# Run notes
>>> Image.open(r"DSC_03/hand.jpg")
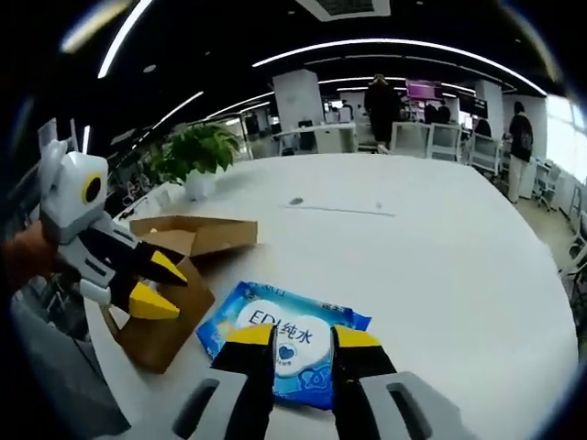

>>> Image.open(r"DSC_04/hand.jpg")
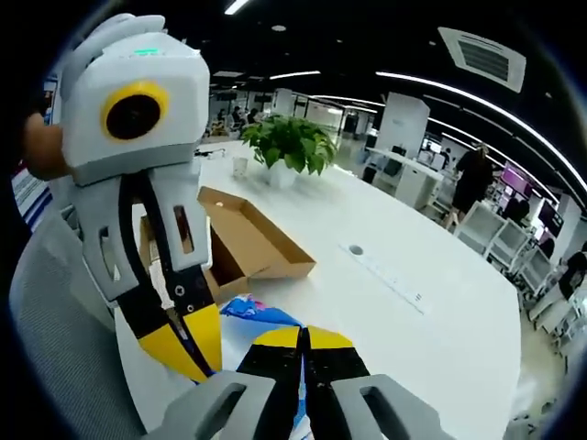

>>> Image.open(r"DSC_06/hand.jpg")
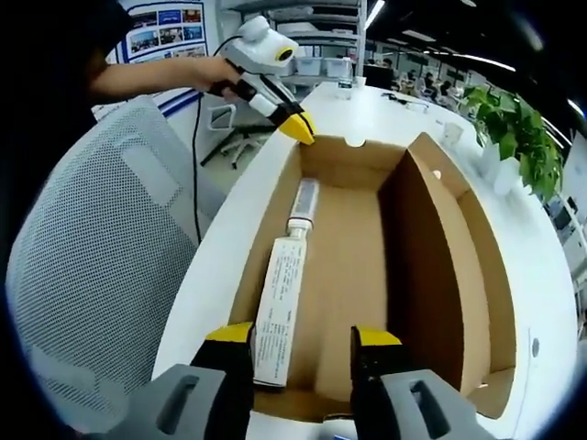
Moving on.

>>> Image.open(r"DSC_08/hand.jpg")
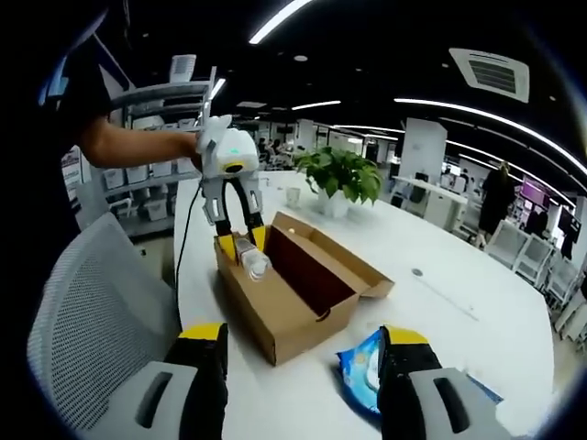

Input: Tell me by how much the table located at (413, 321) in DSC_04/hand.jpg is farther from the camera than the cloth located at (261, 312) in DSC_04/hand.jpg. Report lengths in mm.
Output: 215
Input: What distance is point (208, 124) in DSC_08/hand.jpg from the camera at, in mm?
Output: 182
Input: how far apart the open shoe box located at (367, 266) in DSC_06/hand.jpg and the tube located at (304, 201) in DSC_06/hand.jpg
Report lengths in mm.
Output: 110
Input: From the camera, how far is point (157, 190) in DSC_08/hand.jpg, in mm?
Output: 2411
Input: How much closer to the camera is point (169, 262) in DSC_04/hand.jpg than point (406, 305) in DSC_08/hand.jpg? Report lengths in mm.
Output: 302
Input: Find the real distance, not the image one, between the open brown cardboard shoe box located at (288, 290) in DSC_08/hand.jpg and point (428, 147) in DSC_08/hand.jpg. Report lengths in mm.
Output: 5903
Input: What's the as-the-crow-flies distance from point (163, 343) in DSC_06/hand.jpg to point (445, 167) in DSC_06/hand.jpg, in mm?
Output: 455
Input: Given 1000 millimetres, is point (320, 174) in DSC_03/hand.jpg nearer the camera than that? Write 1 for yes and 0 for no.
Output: 1
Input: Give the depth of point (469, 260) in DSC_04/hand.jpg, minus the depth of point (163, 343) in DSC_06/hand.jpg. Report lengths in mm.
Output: 419
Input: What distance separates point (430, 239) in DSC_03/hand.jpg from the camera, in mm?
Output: 299
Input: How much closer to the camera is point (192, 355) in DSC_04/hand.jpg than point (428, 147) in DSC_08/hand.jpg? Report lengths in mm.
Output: 4172
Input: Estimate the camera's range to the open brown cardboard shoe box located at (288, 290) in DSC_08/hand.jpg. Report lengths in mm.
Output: 406
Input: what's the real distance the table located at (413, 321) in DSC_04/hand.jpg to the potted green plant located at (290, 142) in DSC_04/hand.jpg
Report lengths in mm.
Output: 660
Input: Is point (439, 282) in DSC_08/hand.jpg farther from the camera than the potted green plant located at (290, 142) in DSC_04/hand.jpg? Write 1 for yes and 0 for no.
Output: 0
